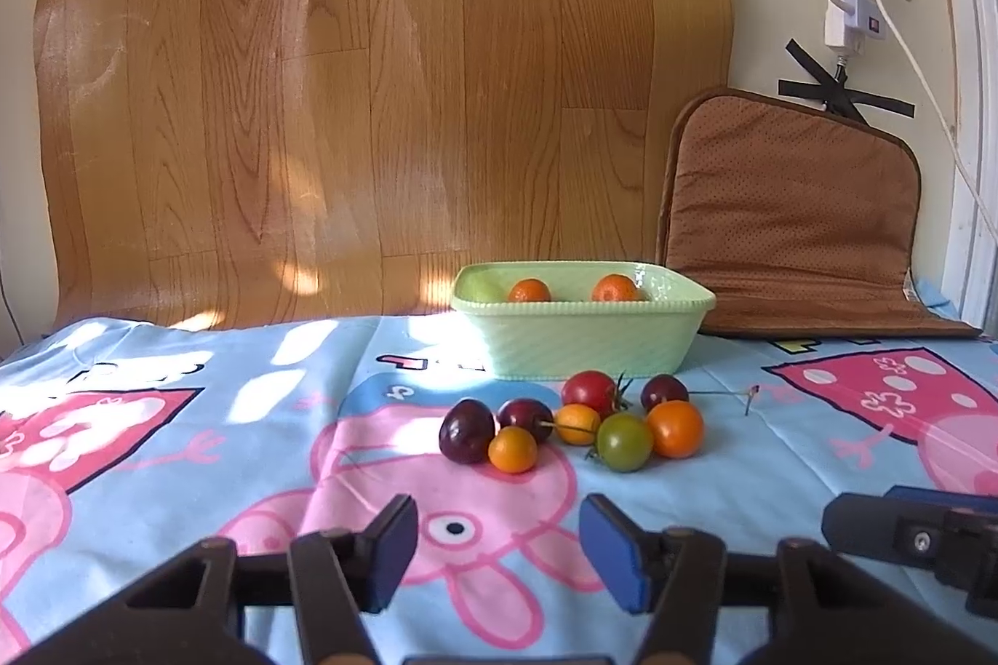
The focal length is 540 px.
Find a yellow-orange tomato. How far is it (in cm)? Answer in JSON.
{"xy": [576, 424], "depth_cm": 26.2}
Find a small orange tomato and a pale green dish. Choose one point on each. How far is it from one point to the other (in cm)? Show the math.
Small orange tomato: pixel (677, 424), depth ≈ 24.8 cm
Pale green dish: pixel (556, 338), depth ≈ 32.9 cm
Difference in the image plane ≈ 6.9 cm
Depth difference = 32.9 - 24.8 = 8.1 cm
Total distance = √(difference in the image plane² + depth difference²) = √(6.9² + 8.1²) = 10.6 cm
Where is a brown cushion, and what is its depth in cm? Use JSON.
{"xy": [791, 207], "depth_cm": 51.7}
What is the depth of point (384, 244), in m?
0.52
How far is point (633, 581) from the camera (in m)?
0.10
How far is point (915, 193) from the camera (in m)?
0.53
